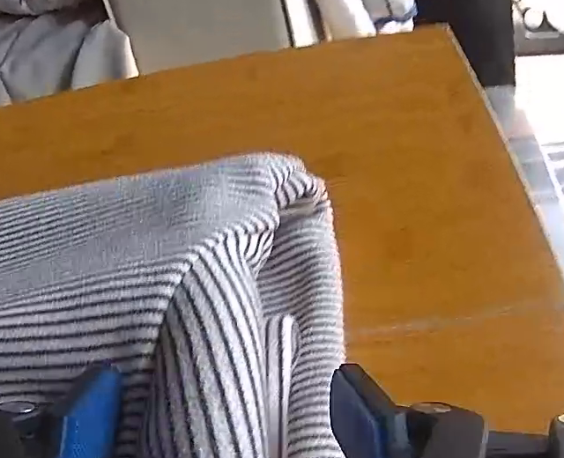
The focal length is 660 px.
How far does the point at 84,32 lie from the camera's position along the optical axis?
33.11 inches

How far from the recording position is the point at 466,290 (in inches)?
9.05

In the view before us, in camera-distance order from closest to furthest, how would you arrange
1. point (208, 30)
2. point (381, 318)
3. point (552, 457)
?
point (552, 457), point (381, 318), point (208, 30)

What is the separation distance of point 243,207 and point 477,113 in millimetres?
182

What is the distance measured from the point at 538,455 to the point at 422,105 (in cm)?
27.5

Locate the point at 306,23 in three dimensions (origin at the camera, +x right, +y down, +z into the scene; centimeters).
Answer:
(3.5, -27.3, 84.4)

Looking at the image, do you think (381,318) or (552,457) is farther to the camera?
(381,318)

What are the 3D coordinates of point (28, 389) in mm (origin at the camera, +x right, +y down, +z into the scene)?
(-60, 39, 146)

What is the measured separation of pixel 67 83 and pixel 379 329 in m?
0.750

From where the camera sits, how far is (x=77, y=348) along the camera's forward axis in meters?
0.147

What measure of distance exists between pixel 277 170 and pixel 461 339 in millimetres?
83

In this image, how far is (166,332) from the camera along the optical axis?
144 millimetres

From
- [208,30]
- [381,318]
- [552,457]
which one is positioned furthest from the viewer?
[208,30]

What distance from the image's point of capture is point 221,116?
0.374 meters

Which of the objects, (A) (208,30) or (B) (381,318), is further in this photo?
(A) (208,30)

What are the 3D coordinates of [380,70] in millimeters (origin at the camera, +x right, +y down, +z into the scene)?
(60, -94, 382)

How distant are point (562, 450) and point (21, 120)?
1.423 ft

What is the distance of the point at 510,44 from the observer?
52.68 inches

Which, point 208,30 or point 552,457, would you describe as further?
point 208,30

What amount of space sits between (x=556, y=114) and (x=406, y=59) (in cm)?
104.9

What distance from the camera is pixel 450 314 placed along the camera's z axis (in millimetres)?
222

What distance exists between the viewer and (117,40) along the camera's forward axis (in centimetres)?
81.4

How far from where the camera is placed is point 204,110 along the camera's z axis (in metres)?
0.384
